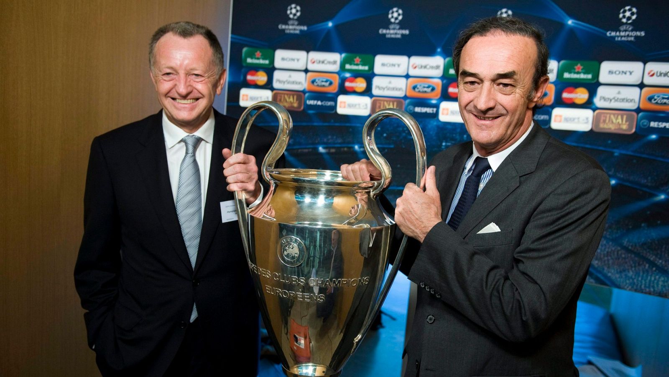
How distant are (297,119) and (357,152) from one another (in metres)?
0.44

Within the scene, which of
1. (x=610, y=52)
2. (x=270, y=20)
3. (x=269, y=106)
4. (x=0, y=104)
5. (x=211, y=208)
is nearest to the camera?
(x=269, y=106)

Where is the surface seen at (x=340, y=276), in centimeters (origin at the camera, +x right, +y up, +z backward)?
(1, -17, -103)

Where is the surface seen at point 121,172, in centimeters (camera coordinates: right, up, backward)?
(-65, 5, -165)

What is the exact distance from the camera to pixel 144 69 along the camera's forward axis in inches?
111

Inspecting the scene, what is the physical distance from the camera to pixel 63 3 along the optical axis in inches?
88.2

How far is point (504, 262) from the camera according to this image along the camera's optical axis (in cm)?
124

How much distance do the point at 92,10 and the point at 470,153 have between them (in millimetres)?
1868

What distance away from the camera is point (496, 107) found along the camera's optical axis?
132 cm

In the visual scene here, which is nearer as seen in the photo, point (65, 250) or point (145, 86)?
point (65, 250)

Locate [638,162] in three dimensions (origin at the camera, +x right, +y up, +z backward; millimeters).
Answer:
(1575, 133, -2779)

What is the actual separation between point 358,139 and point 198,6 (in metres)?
1.28

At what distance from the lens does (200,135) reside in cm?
170

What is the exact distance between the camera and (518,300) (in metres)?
1.14

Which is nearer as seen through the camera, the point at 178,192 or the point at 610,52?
the point at 178,192

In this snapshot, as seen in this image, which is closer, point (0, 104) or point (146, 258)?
point (146, 258)

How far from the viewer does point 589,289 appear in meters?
2.64

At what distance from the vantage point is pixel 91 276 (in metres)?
1.71

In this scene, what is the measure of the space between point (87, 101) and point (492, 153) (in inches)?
73.2

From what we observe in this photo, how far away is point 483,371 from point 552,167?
0.51 metres

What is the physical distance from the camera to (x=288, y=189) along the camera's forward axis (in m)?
1.09

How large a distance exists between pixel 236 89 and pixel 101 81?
1038 millimetres

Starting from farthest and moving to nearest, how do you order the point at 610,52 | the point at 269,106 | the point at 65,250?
the point at 610,52 > the point at 65,250 > the point at 269,106
